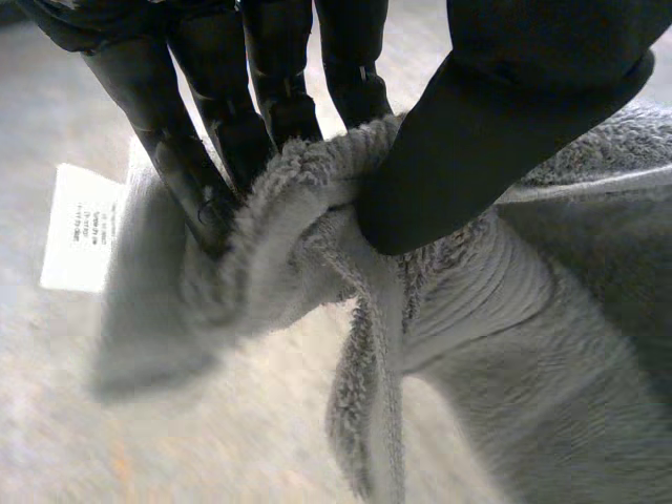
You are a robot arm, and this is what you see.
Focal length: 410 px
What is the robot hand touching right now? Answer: a grey, fluffy cloth
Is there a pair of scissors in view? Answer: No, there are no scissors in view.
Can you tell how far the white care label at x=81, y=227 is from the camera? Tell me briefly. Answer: It's about 29.9 in away.
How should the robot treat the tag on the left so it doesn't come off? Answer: Avoid pulling on the tag and grip the thicker fabric instead.
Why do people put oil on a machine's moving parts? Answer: Oil reduces friction, so the parts move smoothly and wear out more slowly.
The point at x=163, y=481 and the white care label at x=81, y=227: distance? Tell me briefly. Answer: Looks like 19.0 in.
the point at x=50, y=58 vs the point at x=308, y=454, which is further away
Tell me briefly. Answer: Probably the point at x=50, y=58.
